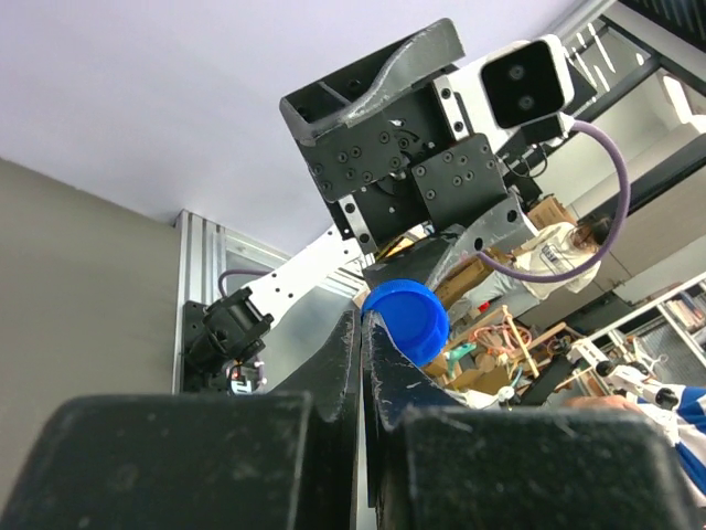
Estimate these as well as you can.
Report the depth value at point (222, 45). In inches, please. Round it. About 24 in
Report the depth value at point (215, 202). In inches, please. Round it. About 32 in
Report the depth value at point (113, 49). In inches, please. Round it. About 23 in
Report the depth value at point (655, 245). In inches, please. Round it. About 138 in
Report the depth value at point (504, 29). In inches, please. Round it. About 28 in
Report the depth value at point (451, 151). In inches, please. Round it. About 10 in
